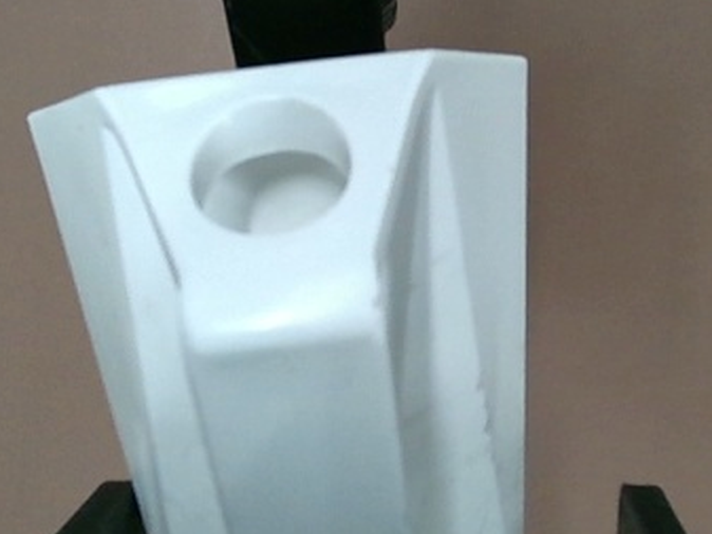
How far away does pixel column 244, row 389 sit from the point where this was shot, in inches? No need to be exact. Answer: approx. 4 inches
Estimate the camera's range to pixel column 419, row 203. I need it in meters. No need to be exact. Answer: approx. 0.12 meters
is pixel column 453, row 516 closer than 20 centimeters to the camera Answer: yes
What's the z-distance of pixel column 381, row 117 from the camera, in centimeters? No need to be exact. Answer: approx. 12 centimeters
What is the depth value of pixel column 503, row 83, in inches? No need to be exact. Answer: approx. 5 inches
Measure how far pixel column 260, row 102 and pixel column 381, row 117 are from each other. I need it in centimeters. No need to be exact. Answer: approx. 2 centimeters
